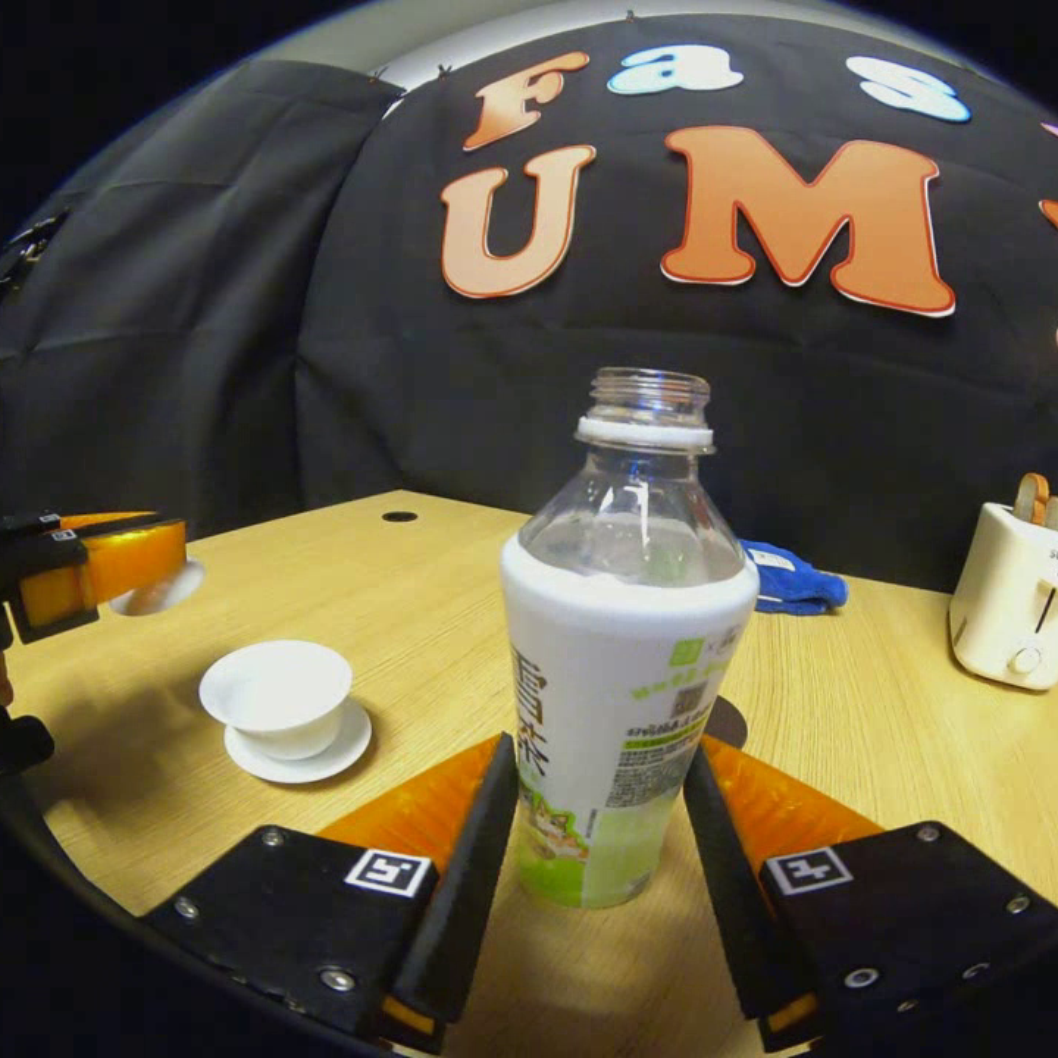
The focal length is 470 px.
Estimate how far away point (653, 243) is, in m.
0.475
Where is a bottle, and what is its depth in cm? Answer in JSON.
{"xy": [626, 570], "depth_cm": 8.8}
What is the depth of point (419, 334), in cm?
62.4
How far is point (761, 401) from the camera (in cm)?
50.5
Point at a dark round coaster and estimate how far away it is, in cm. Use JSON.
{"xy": [725, 717], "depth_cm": 30.4}
